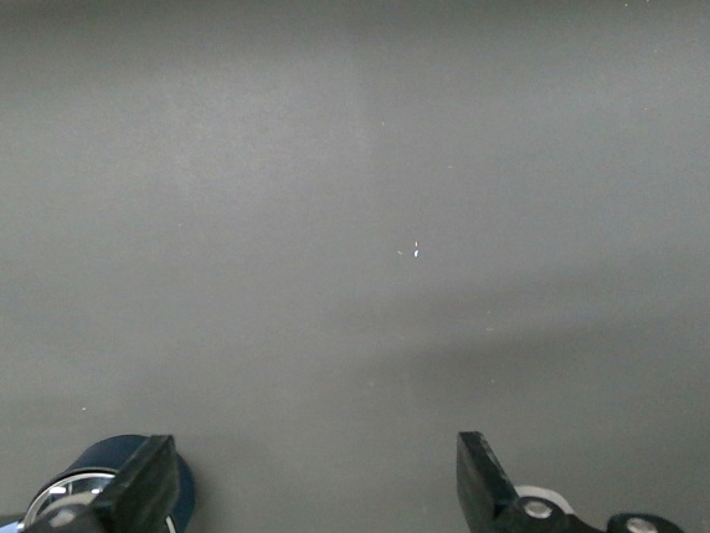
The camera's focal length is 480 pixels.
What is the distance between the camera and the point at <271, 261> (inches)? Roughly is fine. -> 22
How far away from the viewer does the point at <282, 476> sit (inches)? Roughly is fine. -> 24
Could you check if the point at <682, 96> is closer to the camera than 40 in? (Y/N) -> Y
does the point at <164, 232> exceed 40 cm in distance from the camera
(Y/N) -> Y
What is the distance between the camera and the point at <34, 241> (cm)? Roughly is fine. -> 55
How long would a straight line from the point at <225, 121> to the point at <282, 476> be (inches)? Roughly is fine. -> 17
